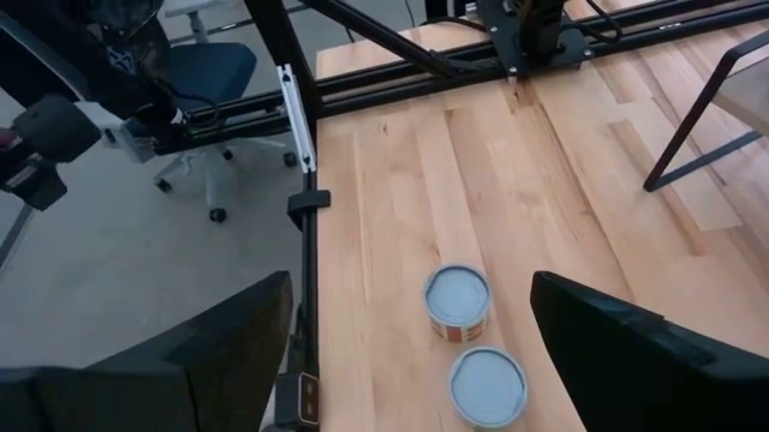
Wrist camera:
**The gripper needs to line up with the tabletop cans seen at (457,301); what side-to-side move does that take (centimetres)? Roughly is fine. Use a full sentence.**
The left-right offset of the tabletop cans seen at (457,301) with respect to the end effector is 6 cm right.

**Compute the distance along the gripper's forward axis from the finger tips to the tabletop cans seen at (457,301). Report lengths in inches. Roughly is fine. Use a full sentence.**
In the gripper's forward direction, the gap from the tips to the tabletop cans seen at (457,301) measures 9 in.

